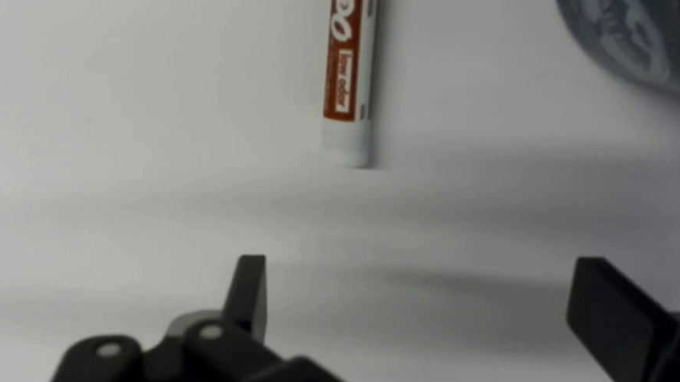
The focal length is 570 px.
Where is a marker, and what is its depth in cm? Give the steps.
Position in the image: (346, 138)
Edge pixels: (328, 47), (373, 50)
Apparent size = √((373 - 328)² + (50 - 47)²) = 45 px
Real size ≈ 1.7 cm
Distance from the camera = focal length · real size / apparent size = 570 · 1.7 / 45 = 21.5 cm
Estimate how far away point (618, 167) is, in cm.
22.3
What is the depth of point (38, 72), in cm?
21.7
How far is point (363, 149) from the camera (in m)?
0.221
